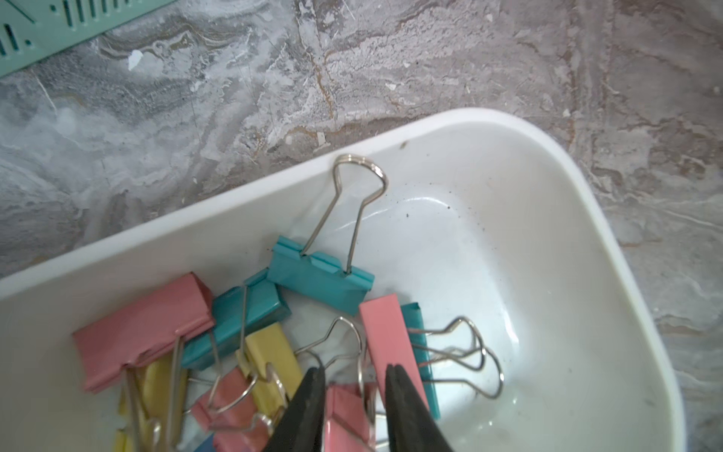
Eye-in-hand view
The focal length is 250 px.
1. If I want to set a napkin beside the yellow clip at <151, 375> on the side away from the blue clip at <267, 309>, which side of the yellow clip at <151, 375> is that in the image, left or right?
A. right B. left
B.
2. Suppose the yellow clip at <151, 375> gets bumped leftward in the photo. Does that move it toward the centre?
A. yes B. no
B.
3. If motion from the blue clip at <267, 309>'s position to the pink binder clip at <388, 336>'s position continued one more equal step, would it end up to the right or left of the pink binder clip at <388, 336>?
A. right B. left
A.
